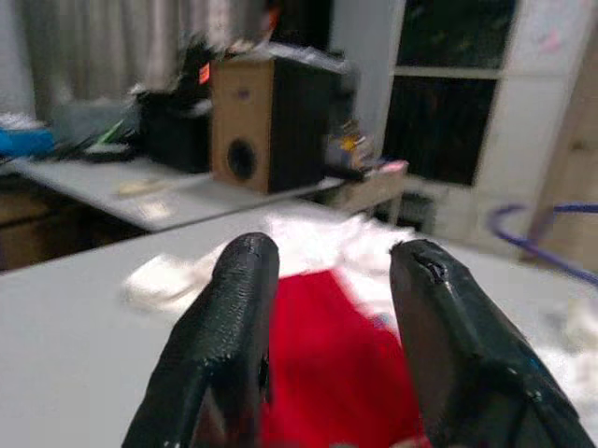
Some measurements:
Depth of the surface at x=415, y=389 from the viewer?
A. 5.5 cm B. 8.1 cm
B

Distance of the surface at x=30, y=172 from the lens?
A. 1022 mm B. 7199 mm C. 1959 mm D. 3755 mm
A

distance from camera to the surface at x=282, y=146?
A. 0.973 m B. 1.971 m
A

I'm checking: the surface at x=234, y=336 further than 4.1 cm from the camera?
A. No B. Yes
B

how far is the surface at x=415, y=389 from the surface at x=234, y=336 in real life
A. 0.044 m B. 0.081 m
A

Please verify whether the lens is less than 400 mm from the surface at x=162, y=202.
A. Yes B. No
B

